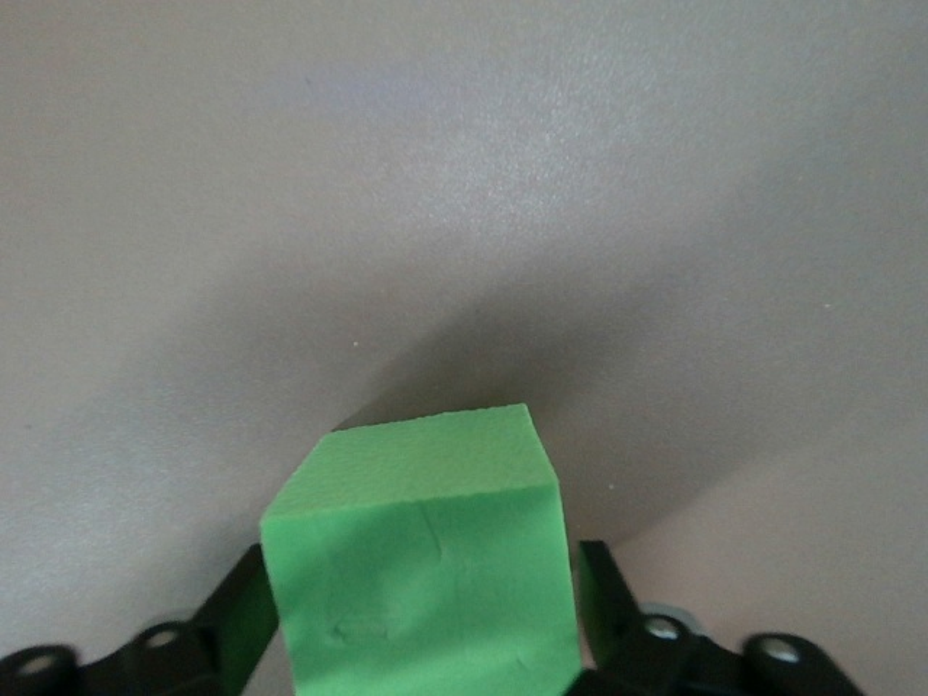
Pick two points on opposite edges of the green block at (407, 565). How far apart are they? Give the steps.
Actual size ≈ 6.0 cm
Edges: (271, 583), (566, 546)
Size in pixels = √((566 − 271)² + (583 − 546)²) = 297 px
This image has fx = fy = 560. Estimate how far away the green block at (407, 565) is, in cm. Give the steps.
Distance from the camera = focal length × actual size / size in pixels = 560 × 6.0 / 297 = 11.3 cm
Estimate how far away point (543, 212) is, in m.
0.159
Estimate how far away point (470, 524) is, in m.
0.110
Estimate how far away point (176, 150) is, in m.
0.156
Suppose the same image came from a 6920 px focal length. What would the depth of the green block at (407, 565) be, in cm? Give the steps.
Distance from the camera = focal length × actual size / size in pixels = 6920 × 6.0 / 297 = 139.8 cm
